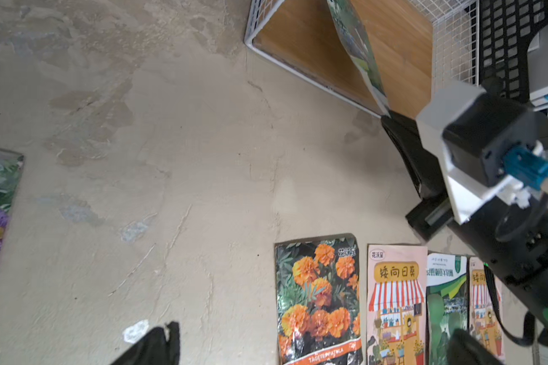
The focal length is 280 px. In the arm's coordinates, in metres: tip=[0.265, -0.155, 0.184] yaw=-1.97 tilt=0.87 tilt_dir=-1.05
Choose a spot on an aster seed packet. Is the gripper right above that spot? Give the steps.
Aster seed packet: at (316, 264)
Going straight down, the gripper lands at: (189, 282)
Offset right in the image ≈ 0.124 m
Offset up in the image ≈ 0.008 m
Image right, in the arm's axes = (cos(yaw), sin(yaw)) = (cos(-1.97), sin(-1.97)) = (-0.389, -0.921)
Image up, in the arm's axes = (-sin(yaw), cos(yaw)) = (0.921, -0.389)
Move = offset right * image right + offset up * image up = 0.124 * (-0.389, -0.921) + 0.008 * (0.921, -0.389) = (-0.041, -0.117) m
Goal = tip + move = (0.265, -0.155) + (-0.041, -0.117) = (0.224, -0.272) m
Distance to move = sqrt((-0.041)^2 + (-0.117)^2) = 0.124 m
Lined up (within 0.02 m)? 0.124 >= 0.02, so no
